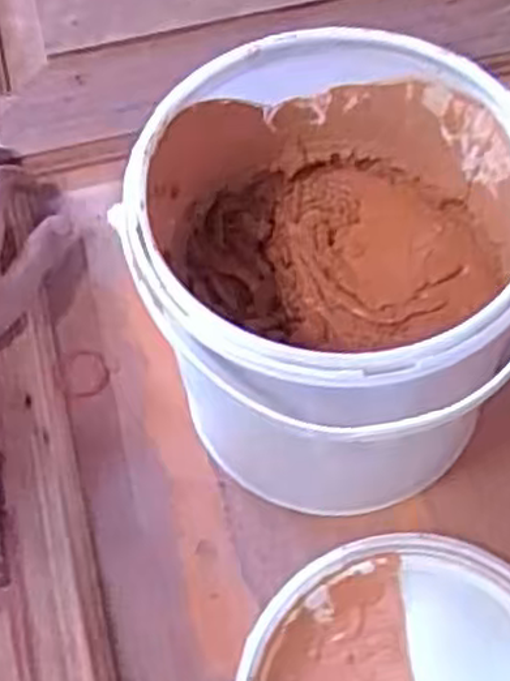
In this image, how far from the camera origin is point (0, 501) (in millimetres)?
503

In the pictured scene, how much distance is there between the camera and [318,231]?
473mm

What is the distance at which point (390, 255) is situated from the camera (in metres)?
0.469

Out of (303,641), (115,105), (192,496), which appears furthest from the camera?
(115,105)

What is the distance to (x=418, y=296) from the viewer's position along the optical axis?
0.456m

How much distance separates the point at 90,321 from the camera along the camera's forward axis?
1.869ft

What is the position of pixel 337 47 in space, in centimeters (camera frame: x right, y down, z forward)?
(3.9, -13.9, 42.1)

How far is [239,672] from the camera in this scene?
450 millimetres

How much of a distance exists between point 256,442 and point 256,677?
120 millimetres

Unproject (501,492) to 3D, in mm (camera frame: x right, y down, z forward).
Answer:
(142, 87, 500)

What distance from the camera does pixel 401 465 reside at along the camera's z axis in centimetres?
49.2

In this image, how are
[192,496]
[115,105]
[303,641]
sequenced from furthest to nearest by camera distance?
[115,105]
[192,496]
[303,641]

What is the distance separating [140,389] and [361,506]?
0.154m

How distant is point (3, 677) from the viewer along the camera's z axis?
461 millimetres

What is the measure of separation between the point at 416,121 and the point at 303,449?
184mm

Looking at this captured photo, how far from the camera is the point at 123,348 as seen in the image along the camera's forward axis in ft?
1.832

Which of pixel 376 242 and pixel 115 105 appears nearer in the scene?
pixel 376 242

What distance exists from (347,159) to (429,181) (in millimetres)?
47

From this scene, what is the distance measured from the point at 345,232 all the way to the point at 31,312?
0.673ft

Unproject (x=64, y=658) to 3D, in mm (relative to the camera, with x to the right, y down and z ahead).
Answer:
(-98, 165, 468)

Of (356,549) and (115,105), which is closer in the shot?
(356,549)

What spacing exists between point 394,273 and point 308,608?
0.598 feet
